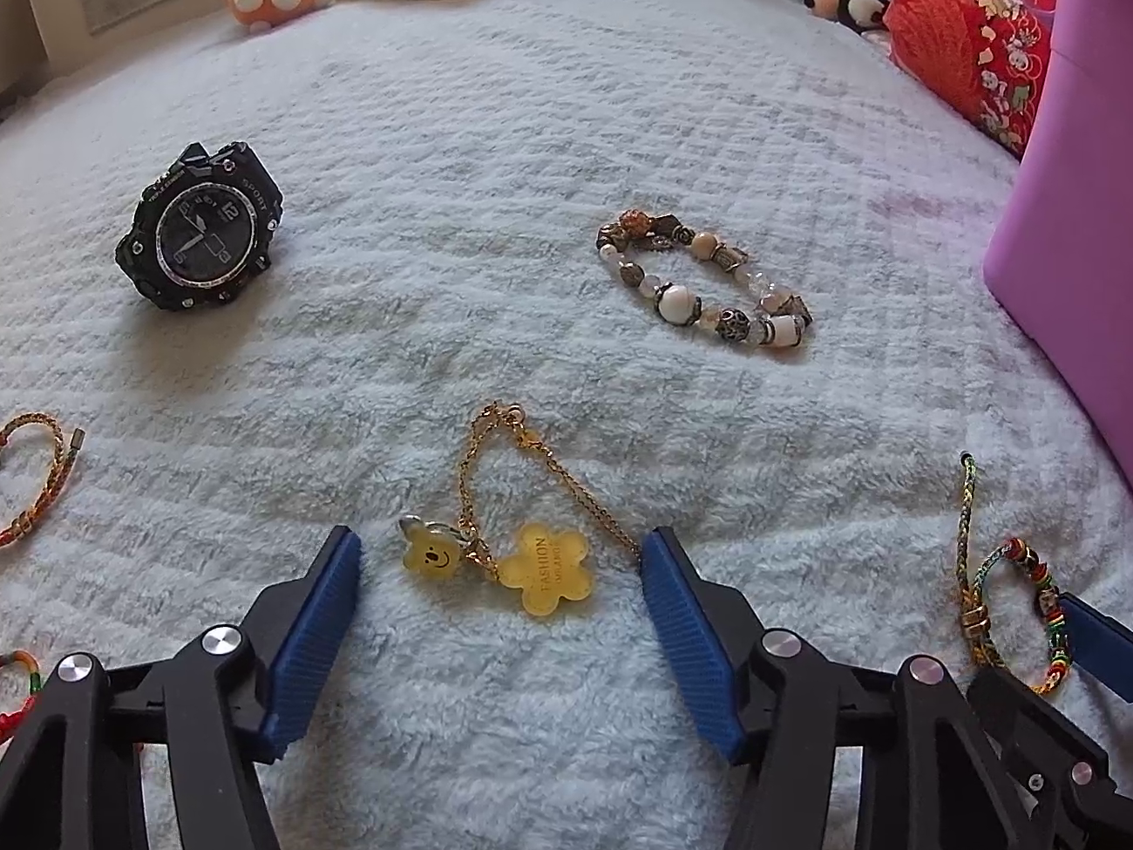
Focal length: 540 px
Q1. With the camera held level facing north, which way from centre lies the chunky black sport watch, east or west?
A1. West.

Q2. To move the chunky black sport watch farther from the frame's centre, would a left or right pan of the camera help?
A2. Right.

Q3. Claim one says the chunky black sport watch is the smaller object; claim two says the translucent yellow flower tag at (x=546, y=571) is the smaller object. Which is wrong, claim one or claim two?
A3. Claim one.

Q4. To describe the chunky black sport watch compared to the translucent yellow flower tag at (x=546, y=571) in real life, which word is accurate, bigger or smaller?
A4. Bigger.

